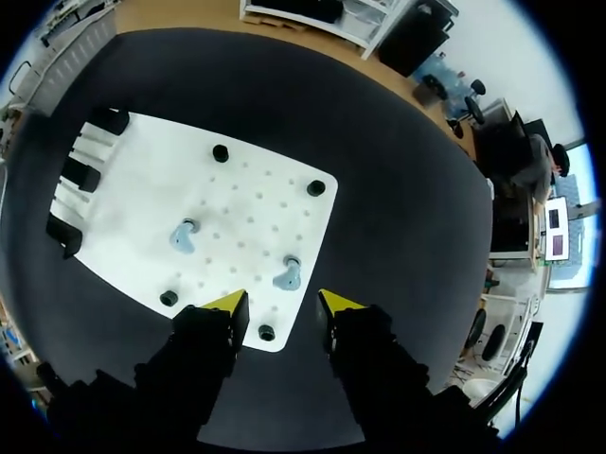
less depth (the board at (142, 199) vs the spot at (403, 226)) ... The board at (142, 199)
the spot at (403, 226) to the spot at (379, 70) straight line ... 1728 mm
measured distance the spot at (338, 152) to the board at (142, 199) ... 181 mm
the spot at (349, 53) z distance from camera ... 1160 mm
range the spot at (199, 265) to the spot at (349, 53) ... 1830 mm
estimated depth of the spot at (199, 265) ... 140 mm
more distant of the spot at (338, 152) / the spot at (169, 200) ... The spot at (338, 152)
